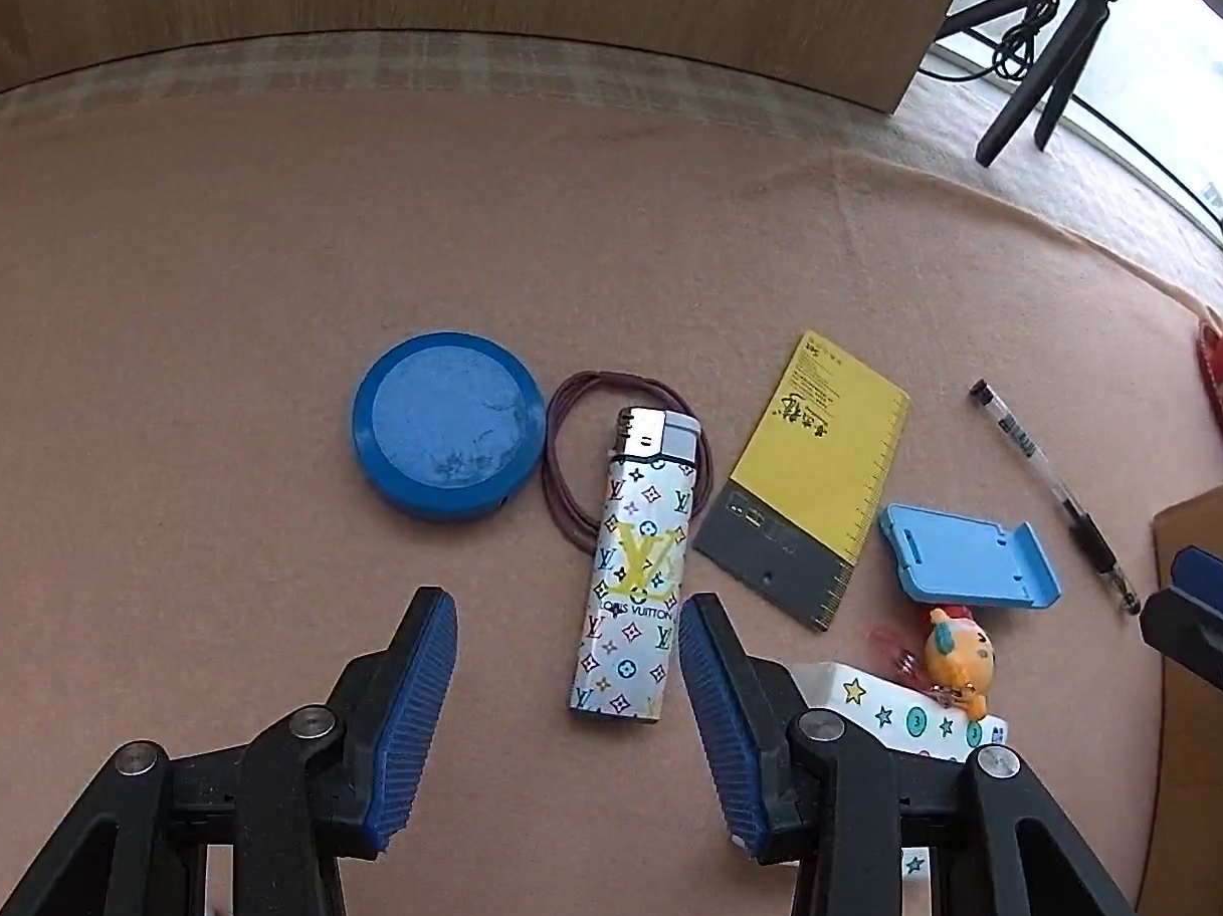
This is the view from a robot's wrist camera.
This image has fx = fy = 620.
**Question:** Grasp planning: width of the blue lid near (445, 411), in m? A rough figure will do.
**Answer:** 0.05

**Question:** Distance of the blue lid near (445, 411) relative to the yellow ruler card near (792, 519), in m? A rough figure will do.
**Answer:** 0.10

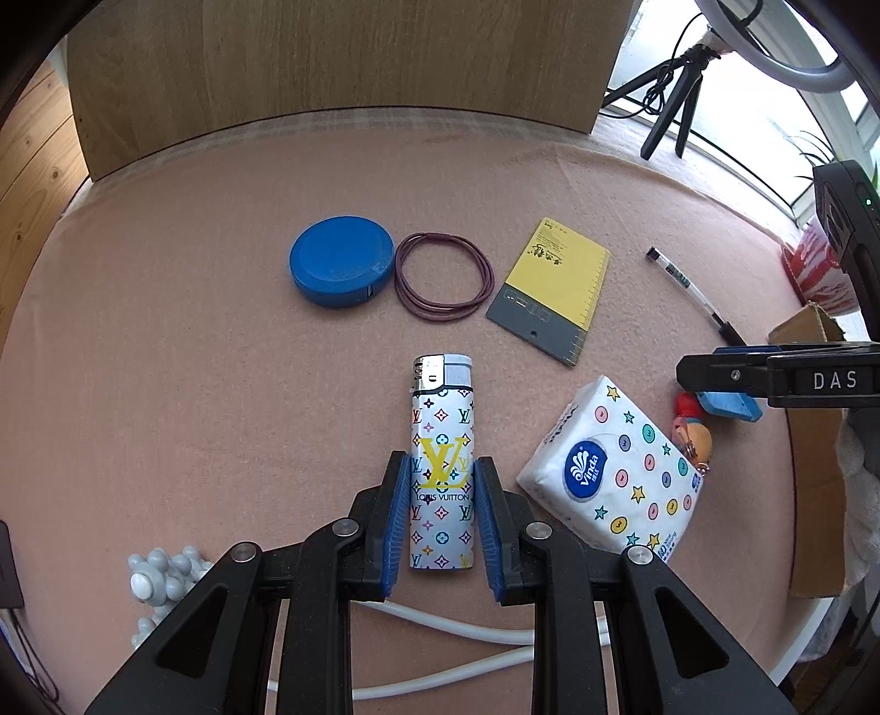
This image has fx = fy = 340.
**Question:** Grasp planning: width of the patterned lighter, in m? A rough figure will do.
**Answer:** 0.02

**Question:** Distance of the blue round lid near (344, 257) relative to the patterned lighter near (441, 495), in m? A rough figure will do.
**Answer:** 0.11

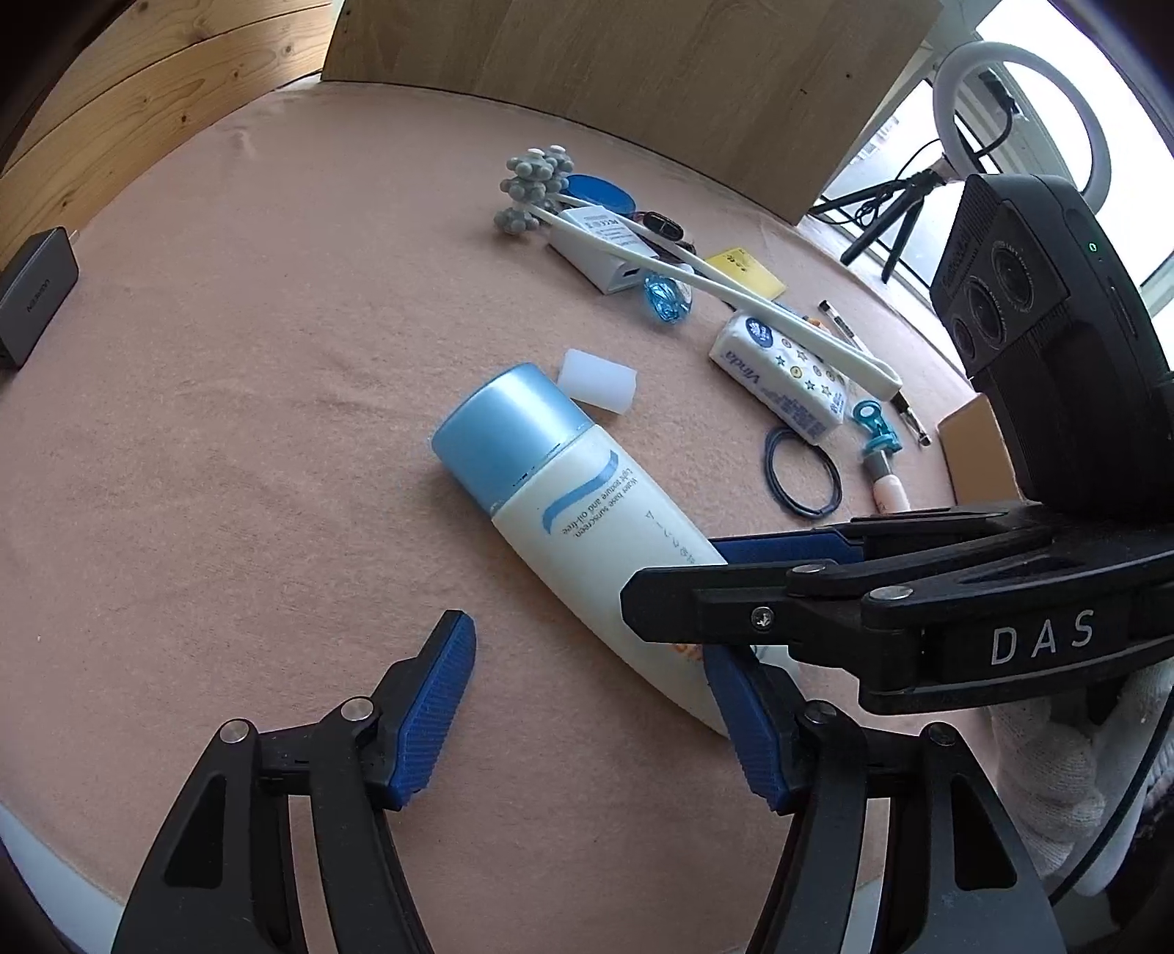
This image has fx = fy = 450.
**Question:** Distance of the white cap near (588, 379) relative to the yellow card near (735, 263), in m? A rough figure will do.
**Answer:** 0.20

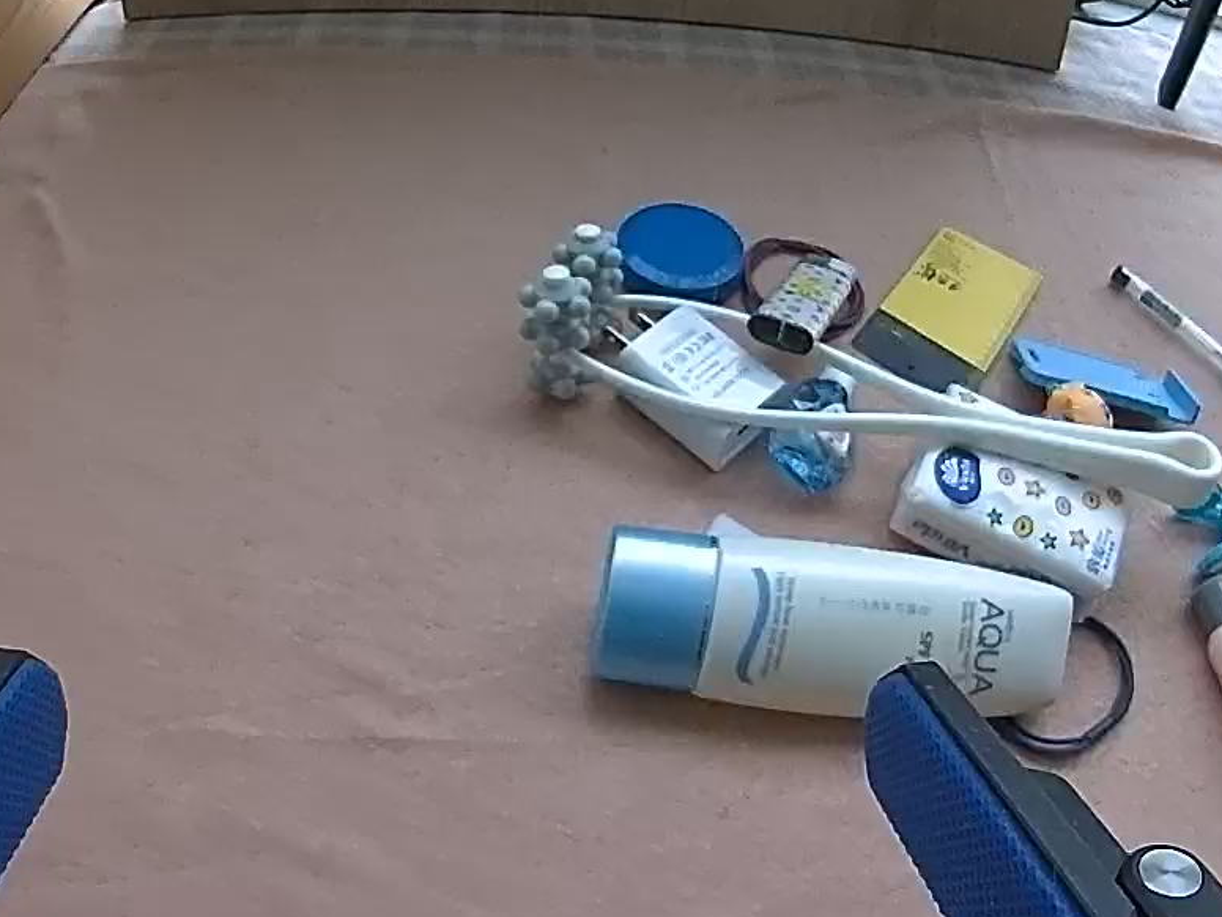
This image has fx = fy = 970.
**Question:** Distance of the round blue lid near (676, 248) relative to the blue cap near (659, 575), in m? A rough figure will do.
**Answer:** 0.15

